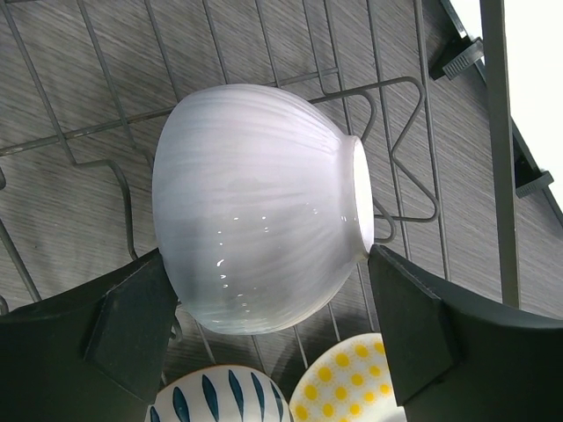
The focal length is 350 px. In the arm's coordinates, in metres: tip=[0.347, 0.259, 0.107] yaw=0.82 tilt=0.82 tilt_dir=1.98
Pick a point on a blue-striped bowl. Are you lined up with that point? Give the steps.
Blue-striped bowl: pixel (227, 393)
Where the gripper would land if lowered straight down: (276, 252)
Offset right in the image ≈ -0.016 m
Offset up in the image ≈ -0.086 m
Image right, in the arm's axes = (cos(yaw), sin(yaw)) = (cos(0.82), sin(0.82)) = (0.682, 0.731)
Image up, in the arm's axes = (-sin(yaw), cos(yaw)) = (-0.731, 0.682)
Move = offset right * image right + offset up * image up = -0.016 * (0.682, 0.731) + (-0.086) * (-0.731, 0.682) = (0.052, -0.070) m
New position = tip + move = (0.347, 0.259) + (0.052, -0.070) = (0.399, 0.189) m
Length of the move = sqrt(0.052^2 + (-0.070)^2) = 0.087 m
Lined up (within 0.02 m)? 0.087 >= 0.02, so no
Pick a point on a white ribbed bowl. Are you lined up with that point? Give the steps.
White ribbed bowl: pixel (262, 208)
Where the gripper would land if lowered straight down: (276, 252)
Offset right in the image ≈ -0.015 m
Offset up in the image ≈ 0.023 m
Image right, in the arm's axes = (cos(yaw), sin(yaw)) = (cos(0.82), sin(0.82)) = (0.682, 0.731)
Image up, in the arm's axes = (-sin(yaw), cos(yaw)) = (-0.731, 0.682)
Move = offset right * image right + offset up * image up = -0.015 * (0.682, 0.731) + 0.023 * (-0.731, 0.682) = (-0.027, 0.005) m
New position = tip + move = (0.347, 0.259) + (-0.027, 0.005) = (0.320, 0.264) m
Length of the move = sqrt((-0.027)^2 + 0.005^2) = 0.027 m
Lined up (within 0.02 m)? 0.027 >= 0.02, so no
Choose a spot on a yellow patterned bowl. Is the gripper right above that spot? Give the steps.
Yellow patterned bowl: pixel (345, 387)
Where the gripper would land if lowered straight down: (276, 252)
Offset right in the image ≈ 0.068 m
Offset up in the image ≈ -0.111 m
Image right, in the arm's axes = (cos(yaw), sin(yaw)) = (cos(0.82), sin(0.82)) = (0.682, 0.731)
Image up, in the arm's axes = (-sin(yaw), cos(yaw)) = (-0.731, 0.682)
Move = offset right * image right + offset up * image up = 0.068 * (0.682, 0.731) + (-0.111) * (-0.731, 0.682) = (0.128, -0.026) m
New position = tip + move = (0.347, 0.259) + (0.128, -0.026) = (0.475, 0.233) m
Length of the move = sqrt(0.128^2 + (-0.026)^2) = 0.131 m
Lined up (within 0.02 m)? 0.131 >= 0.02, so no
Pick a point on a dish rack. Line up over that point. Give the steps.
Dish rack: pixel (329, 79)
Where the gripper would land if lowered straight down: (276, 252)
Offset right in the image ≈ 0.076 m
Offset up in the image ≈ 0.096 m
Image right, in the arm's axes = (cos(yaw), sin(yaw)) = (cos(0.82), sin(0.82)) = (0.682, 0.731)
Image up, in the arm's axes = (-sin(yaw), cos(yaw)) = (-0.731, 0.682)
Move = offset right * image right + offset up * image up = 0.076 * (0.682, 0.731) + 0.096 * (-0.731, 0.682) = (-0.018, 0.121) m
New position = tip + move = (0.347, 0.259) + (-0.018, 0.121) = (0.329, 0.380) m
Length of the move = sqrt((-0.018)^2 + 0.121^2) = 0.122 m
Already lined up (within 0.02 m)? 0.122 >= 0.02, so no
